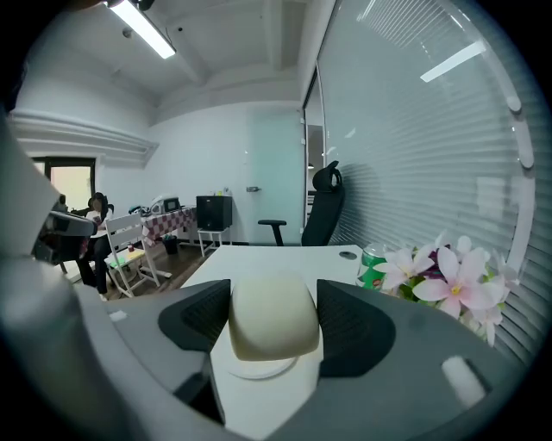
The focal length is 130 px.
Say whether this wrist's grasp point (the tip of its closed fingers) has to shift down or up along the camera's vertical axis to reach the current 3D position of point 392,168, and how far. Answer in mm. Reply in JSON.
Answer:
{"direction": "up", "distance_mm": 232}

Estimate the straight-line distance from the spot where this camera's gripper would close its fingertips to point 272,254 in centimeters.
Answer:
37.9

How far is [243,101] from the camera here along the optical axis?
1.73m

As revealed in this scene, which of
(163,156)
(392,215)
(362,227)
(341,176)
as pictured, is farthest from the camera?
(163,156)

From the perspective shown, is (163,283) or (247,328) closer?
(247,328)

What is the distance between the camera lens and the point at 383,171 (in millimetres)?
413

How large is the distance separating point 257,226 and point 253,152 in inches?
47.41

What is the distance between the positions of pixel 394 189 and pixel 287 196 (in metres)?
1.67

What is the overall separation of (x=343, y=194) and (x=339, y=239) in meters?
0.40

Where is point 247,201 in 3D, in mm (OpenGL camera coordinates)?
(-451, 264, -2040)

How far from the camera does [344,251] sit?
476 mm

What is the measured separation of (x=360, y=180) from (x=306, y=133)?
165.5cm

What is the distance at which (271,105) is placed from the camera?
173.3cm

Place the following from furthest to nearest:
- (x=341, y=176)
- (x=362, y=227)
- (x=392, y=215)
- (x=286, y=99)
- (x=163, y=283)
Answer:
(x=286, y=99)
(x=163, y=283)
(x=341, y=176)
(x=362, y=227)
(x=392, y=215)

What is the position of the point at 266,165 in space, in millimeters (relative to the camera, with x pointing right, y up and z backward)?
(-142, 800, -1921)

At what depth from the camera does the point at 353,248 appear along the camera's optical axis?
0.49 m

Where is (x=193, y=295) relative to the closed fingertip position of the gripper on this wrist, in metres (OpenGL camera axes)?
(-0.039, 0.010, 0.048)

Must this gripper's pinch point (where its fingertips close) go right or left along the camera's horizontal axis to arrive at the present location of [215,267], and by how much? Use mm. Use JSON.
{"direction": "left", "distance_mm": 189}

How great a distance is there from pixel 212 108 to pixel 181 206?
177.7cm

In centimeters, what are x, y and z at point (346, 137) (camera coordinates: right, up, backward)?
(42.3, 48.5, -65.5)

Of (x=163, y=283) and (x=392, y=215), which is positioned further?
(x=163, y=283)

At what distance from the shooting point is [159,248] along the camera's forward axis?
1.95m

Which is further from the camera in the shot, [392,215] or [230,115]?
[230,115]

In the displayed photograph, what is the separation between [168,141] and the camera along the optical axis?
6.125 feet

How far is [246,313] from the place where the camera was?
0.07m

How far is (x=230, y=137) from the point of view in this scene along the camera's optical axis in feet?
6.05

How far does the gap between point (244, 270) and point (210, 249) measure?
6.814 feet
